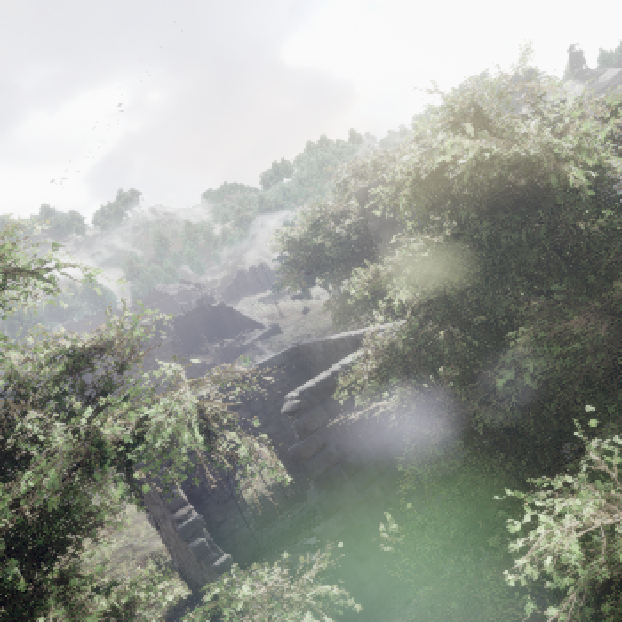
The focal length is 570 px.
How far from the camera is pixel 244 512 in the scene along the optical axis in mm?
16008

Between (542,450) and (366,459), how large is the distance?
5420 mm

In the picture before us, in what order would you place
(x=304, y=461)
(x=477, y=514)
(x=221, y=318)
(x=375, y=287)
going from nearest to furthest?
(x=477, y=514) → (x=375, y=287) → (x=304, y=461) → (x=221, y=318)

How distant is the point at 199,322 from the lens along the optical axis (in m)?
58.6

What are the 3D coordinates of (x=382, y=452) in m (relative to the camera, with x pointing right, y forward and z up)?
(1.56, 11.96, -3.03)

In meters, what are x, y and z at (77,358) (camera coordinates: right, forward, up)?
(-2.77, 7.55, -0.60)

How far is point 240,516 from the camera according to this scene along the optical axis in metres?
16.0

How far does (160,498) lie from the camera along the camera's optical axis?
13516mm

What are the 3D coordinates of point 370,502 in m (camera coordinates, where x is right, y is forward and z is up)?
(1.26, 11.61, -3.97)

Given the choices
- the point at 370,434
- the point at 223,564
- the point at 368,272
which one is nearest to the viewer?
the point at 368,272

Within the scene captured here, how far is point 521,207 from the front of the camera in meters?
5.63

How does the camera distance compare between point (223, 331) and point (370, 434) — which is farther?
point (223, 331)

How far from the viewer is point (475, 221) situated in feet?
18.7

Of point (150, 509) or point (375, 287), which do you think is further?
point (150, 509)

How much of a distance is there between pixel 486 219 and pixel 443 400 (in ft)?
6.70

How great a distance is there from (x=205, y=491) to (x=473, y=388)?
11.0m

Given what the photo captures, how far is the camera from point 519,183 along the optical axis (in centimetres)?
533

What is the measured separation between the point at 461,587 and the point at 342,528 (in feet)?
21.7

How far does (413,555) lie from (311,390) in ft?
19.9

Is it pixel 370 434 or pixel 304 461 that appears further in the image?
pixel 370 434

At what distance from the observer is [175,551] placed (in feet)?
48.3

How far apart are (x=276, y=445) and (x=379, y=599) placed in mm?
6354

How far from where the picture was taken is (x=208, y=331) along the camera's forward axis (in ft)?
193
